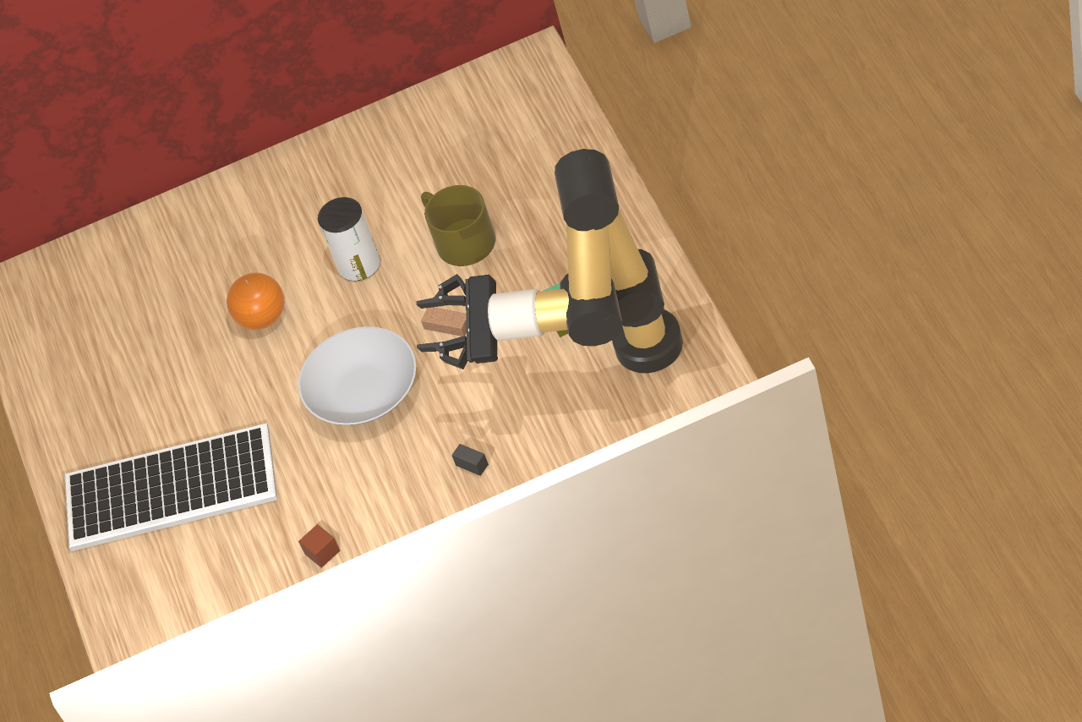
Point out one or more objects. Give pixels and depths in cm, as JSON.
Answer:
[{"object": "keyboard", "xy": [169, 487], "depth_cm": 388.4}, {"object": "mug", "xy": [459, 224], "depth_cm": 408.8}]

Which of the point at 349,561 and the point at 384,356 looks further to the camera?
the point at 384,356

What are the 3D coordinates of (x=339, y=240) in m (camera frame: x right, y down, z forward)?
(-0.292, -0.174, 3.988)

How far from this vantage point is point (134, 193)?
4.230 meters

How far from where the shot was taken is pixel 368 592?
3.400 meters

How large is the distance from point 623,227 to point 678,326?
0.249 m

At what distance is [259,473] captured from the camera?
386.8cm

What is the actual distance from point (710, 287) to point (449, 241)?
1.188m

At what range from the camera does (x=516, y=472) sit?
380.3 centimetres

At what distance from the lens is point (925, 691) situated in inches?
177.57

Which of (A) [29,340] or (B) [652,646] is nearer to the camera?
(B) [652,646]

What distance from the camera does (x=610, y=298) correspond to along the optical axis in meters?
3.685

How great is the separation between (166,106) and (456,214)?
467 millimetres

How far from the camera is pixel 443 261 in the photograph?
4.057 m

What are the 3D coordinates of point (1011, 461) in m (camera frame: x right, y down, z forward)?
(0.809, 0.172, 4.743)

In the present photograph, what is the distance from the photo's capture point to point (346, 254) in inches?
158.02

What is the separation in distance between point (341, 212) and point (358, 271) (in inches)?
4.08
